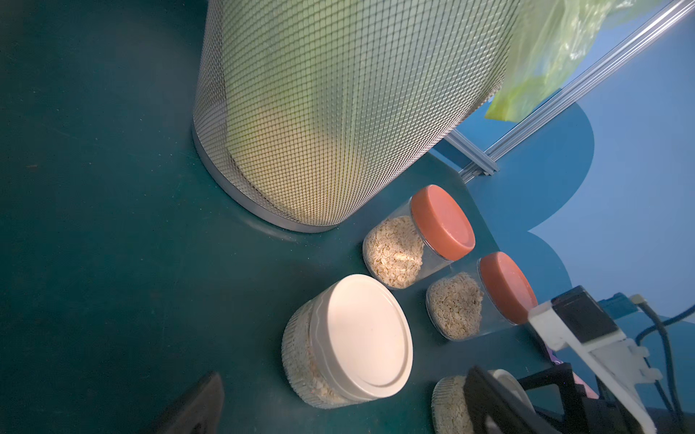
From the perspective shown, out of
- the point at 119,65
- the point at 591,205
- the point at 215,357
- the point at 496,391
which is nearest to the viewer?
the point at 496,391

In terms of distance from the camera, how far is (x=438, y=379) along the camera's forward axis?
28.5 centimetres

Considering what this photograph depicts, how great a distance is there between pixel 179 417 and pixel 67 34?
316 millimetres

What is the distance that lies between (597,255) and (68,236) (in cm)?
84.7

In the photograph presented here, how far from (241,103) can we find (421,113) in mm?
130

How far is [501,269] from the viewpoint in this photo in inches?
10.64

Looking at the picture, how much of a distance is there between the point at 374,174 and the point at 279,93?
0.091 meters

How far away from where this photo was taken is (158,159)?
20.6 cm

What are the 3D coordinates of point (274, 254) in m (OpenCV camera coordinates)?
(-0.066, 0.020, 0.231)

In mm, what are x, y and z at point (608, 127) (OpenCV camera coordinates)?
(618, -231, 566)

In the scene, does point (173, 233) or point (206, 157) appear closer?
point (173, 233)

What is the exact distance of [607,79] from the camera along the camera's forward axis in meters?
0.580

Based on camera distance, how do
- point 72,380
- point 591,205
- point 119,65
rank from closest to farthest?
point 72,380 → point 119,65 → point 591,205

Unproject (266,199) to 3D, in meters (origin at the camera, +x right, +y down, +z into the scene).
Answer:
(-0.073, -0.029, 0.230)

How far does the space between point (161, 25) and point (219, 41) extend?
0.191 meters

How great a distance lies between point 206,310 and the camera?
6.95 inches

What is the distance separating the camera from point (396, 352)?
6.71 inches

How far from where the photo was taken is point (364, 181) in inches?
8.35

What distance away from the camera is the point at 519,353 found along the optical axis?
0.443 metres

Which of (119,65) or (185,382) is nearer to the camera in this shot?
(185,382)

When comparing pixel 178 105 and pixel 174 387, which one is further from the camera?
pixel 178 105

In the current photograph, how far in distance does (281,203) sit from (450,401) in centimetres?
24.3

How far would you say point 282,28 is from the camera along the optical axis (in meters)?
0.137
